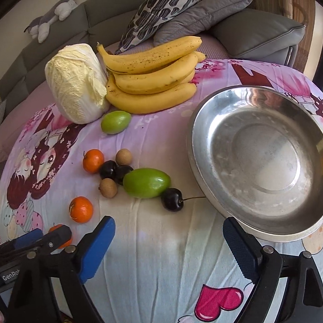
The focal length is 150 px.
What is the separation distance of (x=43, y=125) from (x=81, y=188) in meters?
0.334

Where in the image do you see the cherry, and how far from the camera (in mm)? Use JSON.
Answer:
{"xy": [171, 199], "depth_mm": 163}

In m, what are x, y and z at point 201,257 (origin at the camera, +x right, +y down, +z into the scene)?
(0.043, 0.103, 0.137)

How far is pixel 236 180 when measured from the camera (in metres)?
0.173

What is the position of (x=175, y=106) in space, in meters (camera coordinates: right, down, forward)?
(0.025, -0.102, 0.268)

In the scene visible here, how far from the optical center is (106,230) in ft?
0.305

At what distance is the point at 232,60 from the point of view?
1.067ft

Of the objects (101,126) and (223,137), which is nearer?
(223,137)

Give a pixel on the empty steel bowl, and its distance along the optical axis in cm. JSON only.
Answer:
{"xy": [264, 159], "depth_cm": 17.7}

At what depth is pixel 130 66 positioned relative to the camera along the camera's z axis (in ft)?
0.712

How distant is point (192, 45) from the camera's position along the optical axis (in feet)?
0.686

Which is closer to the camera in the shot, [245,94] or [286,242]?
[286,242]

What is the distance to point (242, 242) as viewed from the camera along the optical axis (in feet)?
0.230

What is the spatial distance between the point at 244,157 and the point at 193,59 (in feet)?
0.649

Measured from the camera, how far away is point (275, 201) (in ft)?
0.478

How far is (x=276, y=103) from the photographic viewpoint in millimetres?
195

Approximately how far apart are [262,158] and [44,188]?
39.2 centimetres

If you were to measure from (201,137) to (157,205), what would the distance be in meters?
0.106
